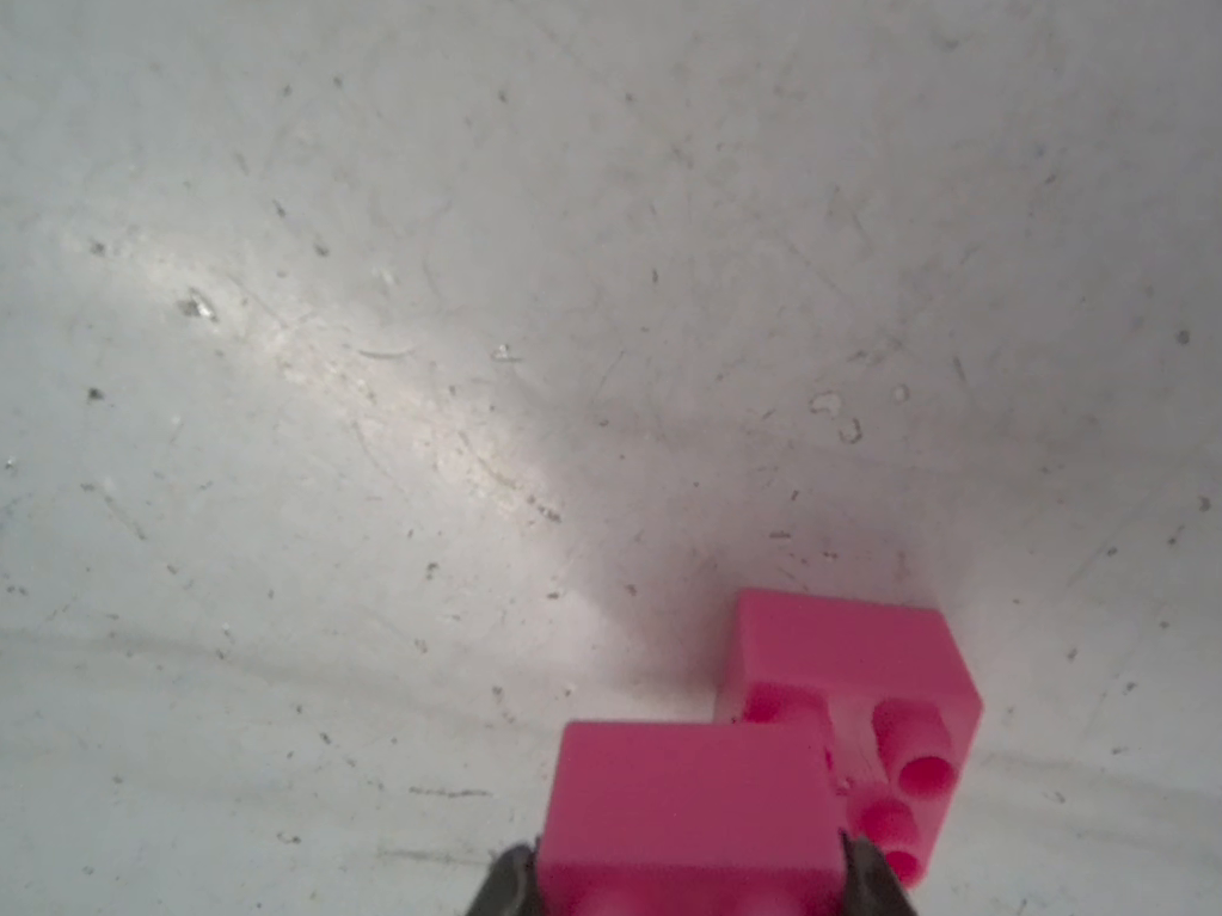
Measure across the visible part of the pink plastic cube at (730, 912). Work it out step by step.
Actual size ≈ 2.9 cm
Opposite edges: (546, 909), (837, 915)
Size in pixels = √((837 - 546)² + (915 - 909)²) = 291 px
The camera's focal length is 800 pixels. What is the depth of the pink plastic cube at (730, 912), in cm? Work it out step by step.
Depth = focal length · actual size / size in pixels = 800 · 2.9 / 291 = 8.0 cm
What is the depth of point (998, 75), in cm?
9.2
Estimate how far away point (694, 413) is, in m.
0.11
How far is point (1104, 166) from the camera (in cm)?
9.6
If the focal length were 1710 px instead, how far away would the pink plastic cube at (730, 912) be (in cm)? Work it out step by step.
Depth = focal length · actual size / size in pixels = 1710 · 2.9 / 291 = 17.0 cm
